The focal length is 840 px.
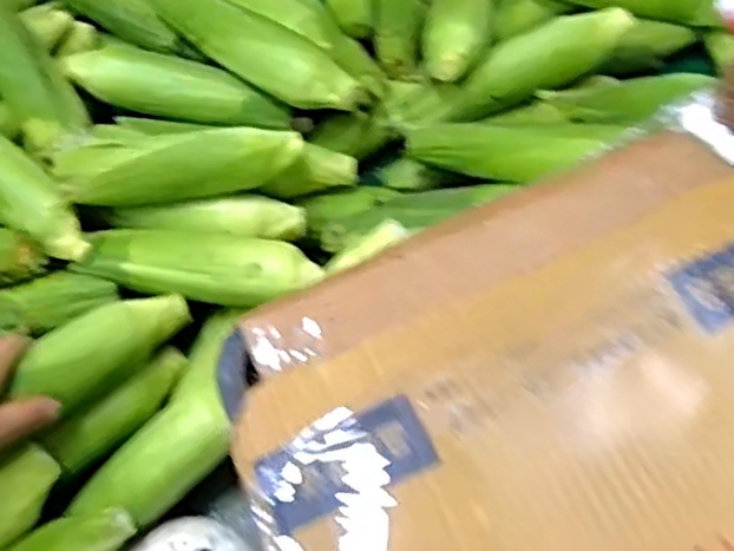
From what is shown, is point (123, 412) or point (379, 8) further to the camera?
point (379, 8)

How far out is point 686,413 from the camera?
442mm

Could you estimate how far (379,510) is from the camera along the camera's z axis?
419 millimetres

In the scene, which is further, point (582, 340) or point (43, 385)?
point (43, 385)

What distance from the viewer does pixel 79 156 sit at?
66.4 cm

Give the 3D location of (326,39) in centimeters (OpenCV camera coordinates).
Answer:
(-3.8, -21.7, 75.0)

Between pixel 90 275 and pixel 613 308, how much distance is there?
0.403m

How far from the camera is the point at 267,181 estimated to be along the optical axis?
2.230ft

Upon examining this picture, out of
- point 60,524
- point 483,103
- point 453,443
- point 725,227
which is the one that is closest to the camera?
point 453,443

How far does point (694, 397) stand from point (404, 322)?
0.469ft

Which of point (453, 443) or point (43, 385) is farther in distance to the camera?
point (43, 385)

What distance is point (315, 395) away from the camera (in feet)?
1.412

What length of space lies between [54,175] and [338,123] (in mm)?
258

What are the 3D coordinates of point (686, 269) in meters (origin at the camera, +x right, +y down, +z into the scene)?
(0.165, -0.006, 0.470)

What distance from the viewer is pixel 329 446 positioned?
1.383ft

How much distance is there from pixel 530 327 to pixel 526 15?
48.8cm

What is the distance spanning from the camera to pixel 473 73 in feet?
2.505

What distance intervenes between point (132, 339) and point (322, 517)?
0.283m

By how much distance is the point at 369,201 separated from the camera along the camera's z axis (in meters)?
0.740

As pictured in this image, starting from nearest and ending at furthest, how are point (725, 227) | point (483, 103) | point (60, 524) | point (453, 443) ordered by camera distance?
point (453, 443), point (725, 227), point (60, 524), point (483, 103)

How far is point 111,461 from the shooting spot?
2.058 ft

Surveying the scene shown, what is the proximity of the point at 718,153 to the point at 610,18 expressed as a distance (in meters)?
0.287

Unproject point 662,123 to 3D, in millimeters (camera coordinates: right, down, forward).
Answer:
(180, -97, 537)
